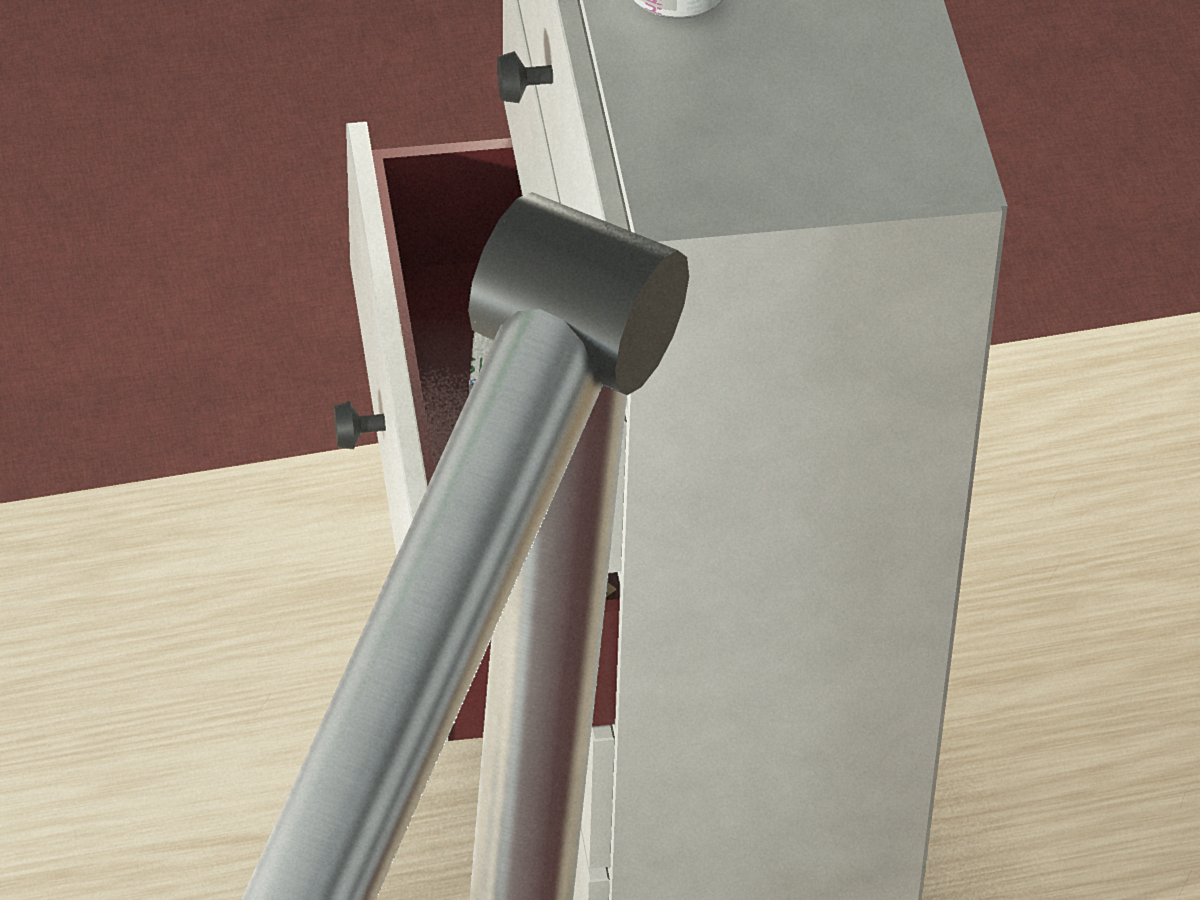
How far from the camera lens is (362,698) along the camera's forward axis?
6.183 feet

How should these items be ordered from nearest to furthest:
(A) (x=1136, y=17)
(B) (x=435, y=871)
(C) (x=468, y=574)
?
(C) (x=468, y=574)
(B) (x=435, y=871)
(A) (x=1136, y=17)

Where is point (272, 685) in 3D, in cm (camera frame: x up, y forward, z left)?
(-14.9, 274.4, 20.8)

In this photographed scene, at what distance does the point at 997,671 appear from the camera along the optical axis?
2764 millimetres

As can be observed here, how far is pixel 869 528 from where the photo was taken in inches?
89.75

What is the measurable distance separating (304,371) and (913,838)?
1600 mm

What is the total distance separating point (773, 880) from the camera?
249.1cm

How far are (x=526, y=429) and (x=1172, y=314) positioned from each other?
2.22 metres

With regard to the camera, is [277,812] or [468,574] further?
[277,812]

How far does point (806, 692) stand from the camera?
2371mm

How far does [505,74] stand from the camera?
7.452 feet

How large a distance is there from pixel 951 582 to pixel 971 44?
81.22 inches

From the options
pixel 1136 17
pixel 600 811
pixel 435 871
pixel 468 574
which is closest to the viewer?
pixel 468 574

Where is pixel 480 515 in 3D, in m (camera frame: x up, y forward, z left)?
(-0.029, 1.910, 0.053)

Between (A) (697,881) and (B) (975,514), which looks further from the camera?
(B) (975,514)

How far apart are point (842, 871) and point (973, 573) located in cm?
38.0

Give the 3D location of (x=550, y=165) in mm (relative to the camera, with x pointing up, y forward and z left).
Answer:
(154, 2340, 27)

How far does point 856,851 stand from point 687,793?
123 mm

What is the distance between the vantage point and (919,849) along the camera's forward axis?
2490 millimetres

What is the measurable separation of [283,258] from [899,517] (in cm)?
188.2

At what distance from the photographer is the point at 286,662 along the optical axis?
2.76 metres

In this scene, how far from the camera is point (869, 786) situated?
2.44 m
